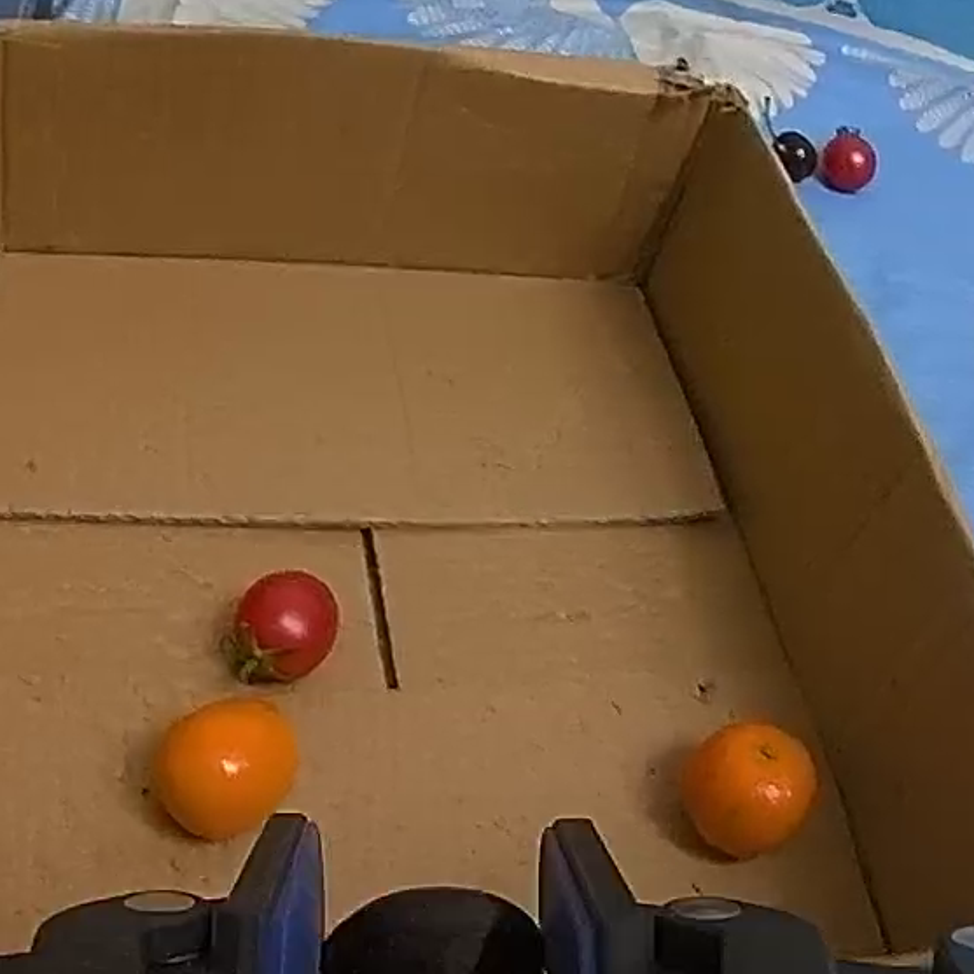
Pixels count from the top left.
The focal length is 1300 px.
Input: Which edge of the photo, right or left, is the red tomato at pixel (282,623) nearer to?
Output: Left.
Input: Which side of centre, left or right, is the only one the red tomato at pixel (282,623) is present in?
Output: Left.
